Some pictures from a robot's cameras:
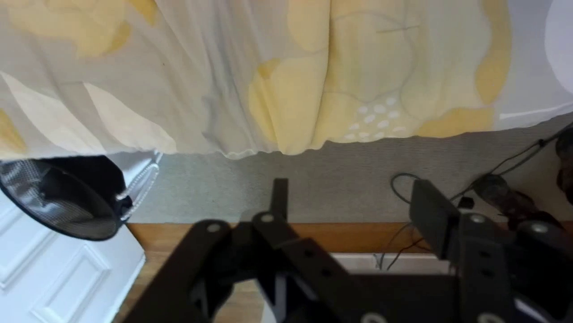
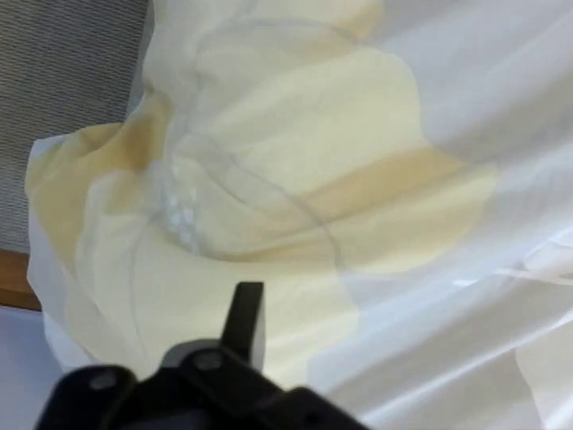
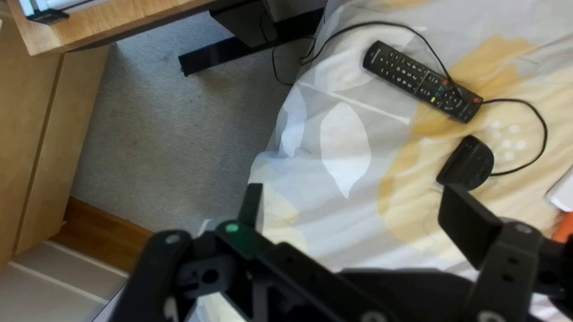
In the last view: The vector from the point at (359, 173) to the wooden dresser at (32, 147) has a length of 1.047 m.
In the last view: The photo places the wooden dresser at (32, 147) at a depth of 1.043 m.
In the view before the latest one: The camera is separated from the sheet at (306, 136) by 0.349 m.
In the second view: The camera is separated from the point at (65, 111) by 0.983 m.
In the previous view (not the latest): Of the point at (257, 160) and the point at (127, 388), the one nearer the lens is the point at (127, 388).
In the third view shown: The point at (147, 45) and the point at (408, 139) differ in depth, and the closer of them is the point at (408, 139).
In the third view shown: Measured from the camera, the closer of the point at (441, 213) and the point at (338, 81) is the point at (441, 213).
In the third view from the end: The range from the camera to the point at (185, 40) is 0.448 m.
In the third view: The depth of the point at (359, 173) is 0.585 m.
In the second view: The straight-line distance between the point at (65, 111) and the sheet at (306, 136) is 0.746 m.
